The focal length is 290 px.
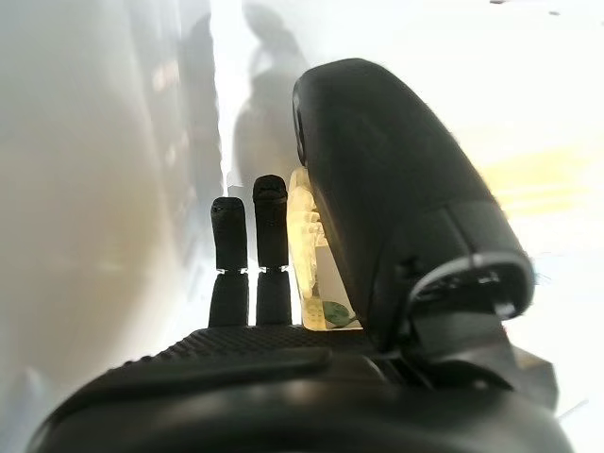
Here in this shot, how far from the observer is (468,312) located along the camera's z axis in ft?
0.161

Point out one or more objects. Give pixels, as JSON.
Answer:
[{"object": "bottle", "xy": [311, 275]}]
